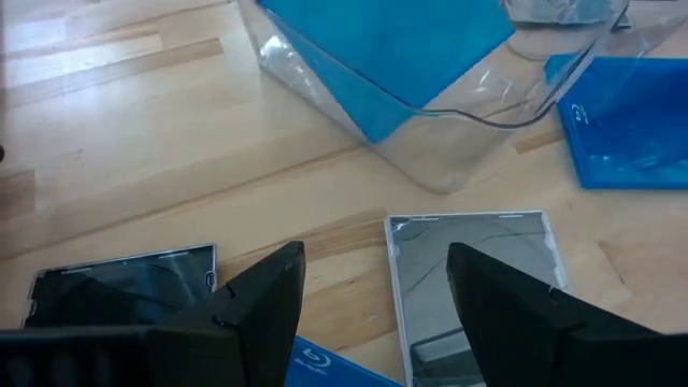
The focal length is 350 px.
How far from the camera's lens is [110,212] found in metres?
0.266

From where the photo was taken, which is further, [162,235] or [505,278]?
[162,235]

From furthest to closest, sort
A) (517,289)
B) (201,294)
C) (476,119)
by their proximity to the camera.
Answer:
(476,119) > (201,294) > (517,289)

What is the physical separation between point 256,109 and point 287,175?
7.3 cm

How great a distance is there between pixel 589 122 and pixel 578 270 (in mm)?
143

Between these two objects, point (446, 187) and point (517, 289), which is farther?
point (446, 187)

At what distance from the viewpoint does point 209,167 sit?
0.937 feet

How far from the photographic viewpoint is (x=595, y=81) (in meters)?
0.342

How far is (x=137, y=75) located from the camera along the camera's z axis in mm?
316

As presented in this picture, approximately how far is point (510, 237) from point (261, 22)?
0.311 metres

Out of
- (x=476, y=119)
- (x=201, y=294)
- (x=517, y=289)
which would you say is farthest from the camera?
(x=476, y=119)

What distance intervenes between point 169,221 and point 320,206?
117 millimetres

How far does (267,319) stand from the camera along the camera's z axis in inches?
2.72

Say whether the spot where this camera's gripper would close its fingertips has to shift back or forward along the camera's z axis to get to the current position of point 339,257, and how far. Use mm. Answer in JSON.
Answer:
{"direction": "forward", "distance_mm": 155}

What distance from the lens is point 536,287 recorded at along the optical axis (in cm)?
7.5

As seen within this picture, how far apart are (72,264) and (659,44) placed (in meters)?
0.597

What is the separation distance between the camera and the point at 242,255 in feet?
0.854

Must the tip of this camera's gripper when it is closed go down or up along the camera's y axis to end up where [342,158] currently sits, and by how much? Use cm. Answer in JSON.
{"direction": "up", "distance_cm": 5.2}

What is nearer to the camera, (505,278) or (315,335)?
(505,278)

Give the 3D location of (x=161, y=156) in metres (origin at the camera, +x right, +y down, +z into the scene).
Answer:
(-0.153, -0.033, 0.287)

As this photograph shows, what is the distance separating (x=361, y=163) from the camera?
0.972 ft

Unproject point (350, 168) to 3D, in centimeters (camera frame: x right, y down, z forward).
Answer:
(0.3, -2.4, 29.4)

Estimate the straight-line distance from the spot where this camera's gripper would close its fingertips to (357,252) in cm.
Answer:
15.9

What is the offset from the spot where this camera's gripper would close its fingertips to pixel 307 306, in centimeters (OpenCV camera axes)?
(-3.8, 6.0, 13.9)

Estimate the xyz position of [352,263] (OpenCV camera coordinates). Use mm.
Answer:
(4, 51, 263)

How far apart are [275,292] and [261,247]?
197 millimetres

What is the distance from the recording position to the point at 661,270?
0.906 feet
